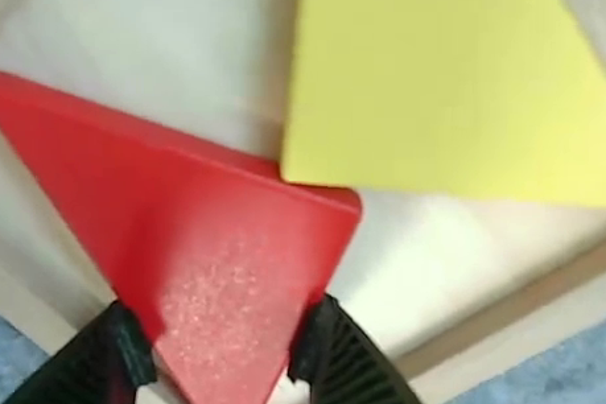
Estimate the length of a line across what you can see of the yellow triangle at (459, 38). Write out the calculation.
True size ≈ 4.6 cm
Edge pixels: (297, 26), (592, 49)
Size in the image = √((592 - 297)² + (49 - 26)²) = 296 px
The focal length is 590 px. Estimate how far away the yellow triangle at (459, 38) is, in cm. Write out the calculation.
Depth = focal length · true size / size in the image = 590 · 4.6 / 296 = 9.2 cm
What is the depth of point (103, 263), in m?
0.115
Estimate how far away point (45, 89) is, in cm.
10.3
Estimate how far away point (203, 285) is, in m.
0.117
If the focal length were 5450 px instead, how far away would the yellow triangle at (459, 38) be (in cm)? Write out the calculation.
Depth = focal length · true size / size in the image = 5450 · 4.6 / 296 = 84.7 cm
